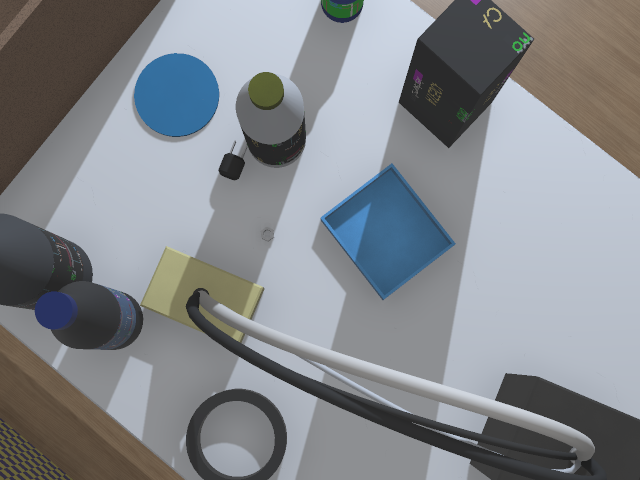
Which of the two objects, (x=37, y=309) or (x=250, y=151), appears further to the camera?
(x=250, y=151)

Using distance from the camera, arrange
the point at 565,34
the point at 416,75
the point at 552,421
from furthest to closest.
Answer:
the point at 565,34, the point at 416,75, the point at 552,421

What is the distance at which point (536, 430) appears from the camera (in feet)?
2.442

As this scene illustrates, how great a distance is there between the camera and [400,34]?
1.059 meters

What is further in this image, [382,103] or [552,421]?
[382,103]

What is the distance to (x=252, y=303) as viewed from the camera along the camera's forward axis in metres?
0.999

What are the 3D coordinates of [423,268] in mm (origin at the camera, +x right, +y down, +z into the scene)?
(104, 29, 1013)

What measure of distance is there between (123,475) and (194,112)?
785 mm

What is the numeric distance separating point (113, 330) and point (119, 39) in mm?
321

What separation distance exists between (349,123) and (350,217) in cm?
9.9

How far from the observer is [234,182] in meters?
1.042

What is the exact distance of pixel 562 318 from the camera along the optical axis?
1.025 m

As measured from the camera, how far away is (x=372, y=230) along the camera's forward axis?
1033 millimetres

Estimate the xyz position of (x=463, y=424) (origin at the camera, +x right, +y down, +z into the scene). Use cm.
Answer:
(14.4, 18.5, 101.4)

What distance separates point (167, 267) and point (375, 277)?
0.688 feet

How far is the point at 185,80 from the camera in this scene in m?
1.050

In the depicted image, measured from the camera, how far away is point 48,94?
97.6cm
